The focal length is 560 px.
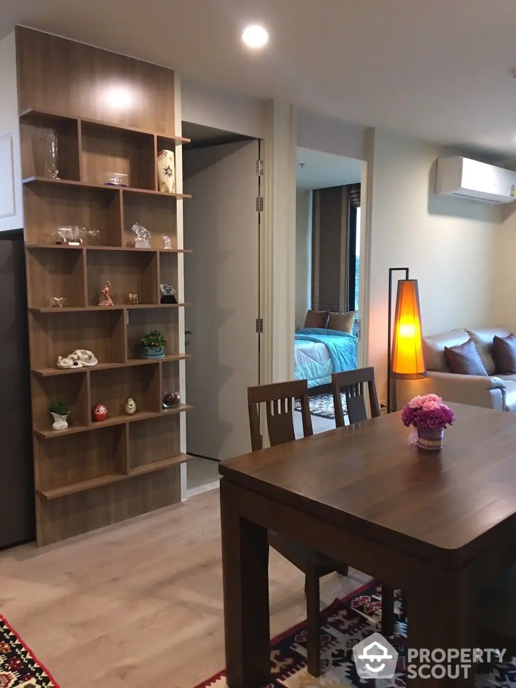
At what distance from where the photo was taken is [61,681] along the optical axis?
1.94m

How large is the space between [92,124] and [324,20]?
1.23m

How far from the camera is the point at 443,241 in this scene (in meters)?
5.39

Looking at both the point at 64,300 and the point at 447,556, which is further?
the point at 64,300

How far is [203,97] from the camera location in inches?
136

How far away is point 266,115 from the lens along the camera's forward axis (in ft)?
12.3

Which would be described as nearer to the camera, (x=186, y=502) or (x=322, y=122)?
(x=186, y=502)

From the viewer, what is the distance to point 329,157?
5.17m

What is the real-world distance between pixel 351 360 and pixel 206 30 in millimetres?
4625

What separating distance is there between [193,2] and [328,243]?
5417mm

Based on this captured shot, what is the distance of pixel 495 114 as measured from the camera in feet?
13.3

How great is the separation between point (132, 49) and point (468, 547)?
2.79m

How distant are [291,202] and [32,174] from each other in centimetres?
181

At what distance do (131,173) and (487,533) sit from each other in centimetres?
259

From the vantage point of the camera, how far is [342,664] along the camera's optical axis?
6.61 ft

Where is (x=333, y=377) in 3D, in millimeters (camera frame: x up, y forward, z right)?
(-156, 2629, 353)

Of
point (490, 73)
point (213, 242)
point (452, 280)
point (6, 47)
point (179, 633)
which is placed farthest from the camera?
point (452, 280)

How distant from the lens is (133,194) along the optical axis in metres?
3.09

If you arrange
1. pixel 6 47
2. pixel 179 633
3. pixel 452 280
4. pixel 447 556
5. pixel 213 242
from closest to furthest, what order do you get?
pixel 447 556 → pixel 179 633 → pixel 6 47 → pixel 213 242 → pixel 452 280

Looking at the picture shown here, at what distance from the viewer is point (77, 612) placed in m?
2.35

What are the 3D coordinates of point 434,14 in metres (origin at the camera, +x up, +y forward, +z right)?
(1.45, 2.46, 0.78)

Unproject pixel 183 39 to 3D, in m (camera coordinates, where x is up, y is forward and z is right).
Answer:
(1.49, 2.74, -0.36)
